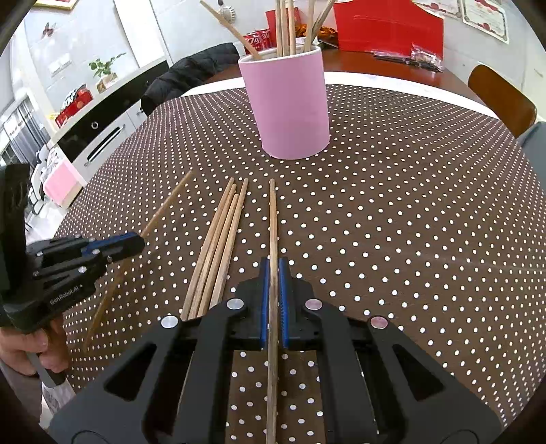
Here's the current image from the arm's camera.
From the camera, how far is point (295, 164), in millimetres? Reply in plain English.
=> The distance between the lens and point (295, 164) is 213 mm.
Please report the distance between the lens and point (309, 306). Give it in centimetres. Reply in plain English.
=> From the viewpoint of this photo, point (309, 306) is 7.5 cm away.
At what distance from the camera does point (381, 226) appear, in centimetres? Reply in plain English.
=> The range from the camera to point (381, 226) is 15.0 cm.
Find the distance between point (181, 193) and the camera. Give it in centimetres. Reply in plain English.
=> Point (181, 193) sits 22.3 cm from the camera.
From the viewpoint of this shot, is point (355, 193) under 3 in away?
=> No
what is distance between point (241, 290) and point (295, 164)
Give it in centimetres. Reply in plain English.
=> Measured point to point, point (241, 290) and point (295, 164) are 15.4 cm apart.
